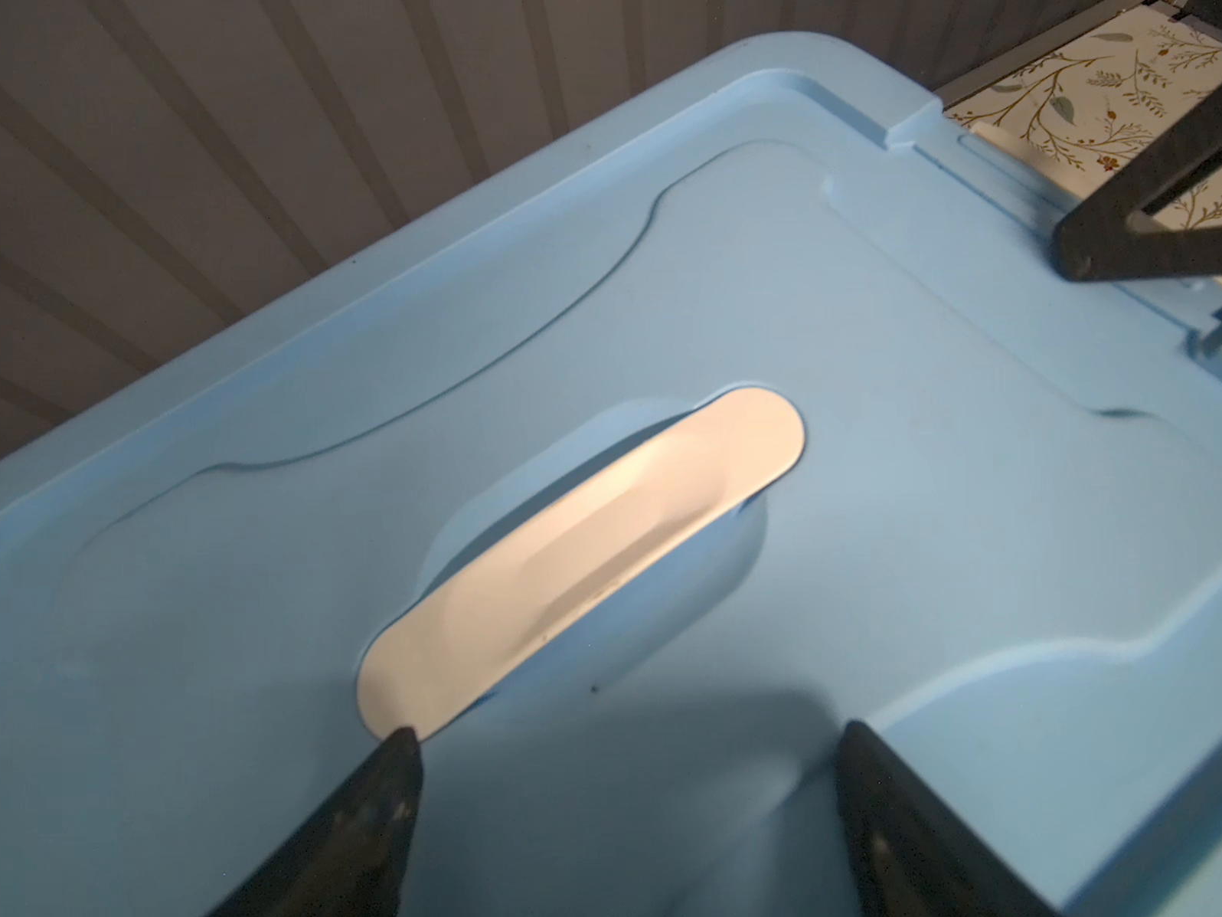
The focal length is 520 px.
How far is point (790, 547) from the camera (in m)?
0.11
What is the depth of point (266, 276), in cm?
30.3
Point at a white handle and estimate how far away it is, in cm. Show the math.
Position in the image: (633, 512)
Endpoints: (361, 714), (785, 400)
Size in pixels = √((785 - 361)² + (714 - 400)²) = 528 px
Real size ≈ 11.5 cm
Distance = focal length · real size / size in pixels = 520 · 11.5 / 528 = 11.3 cm
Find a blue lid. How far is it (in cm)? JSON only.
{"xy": [1041, 566], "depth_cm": 10.5}
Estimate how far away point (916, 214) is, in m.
0.15
